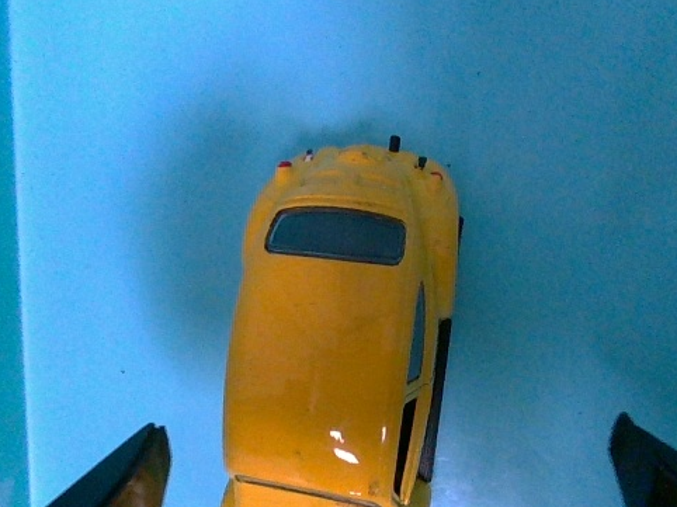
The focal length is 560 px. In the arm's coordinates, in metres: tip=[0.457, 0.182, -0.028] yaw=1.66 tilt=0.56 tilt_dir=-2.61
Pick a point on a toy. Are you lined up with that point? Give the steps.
Toy: pixel (337, 388)
Spot straight below the gripper: (378, 428)
Offset right in the image ≈ -0.005 m
Offset up in the image ≈ 0.009 m
Image right, in the arm's axes = (cos(yaw), sin(yaw)) = (cos(1.66), sin(1.66)) = (-0.089, 0.996)
Image up, in the arm's axes = (-sin(yaw), cos(yaw)) = (-0.996, -0.089)
Move = offset right · image right + offset up · image up = -0.005 · (-0.089, 0.996) + 0.009 · (-0.996, -0.089) = (-0.009, -0.006) m
Goal = tip + move = (0.457, 0.182) + (-0.009, -0.006) = (0.448, 0.176) m
Length of the move = √((-0.009)² + (-0.006)²) = 0.011 m
Lined up (within 0.02 m)? 0.011 < 0.02, so yes
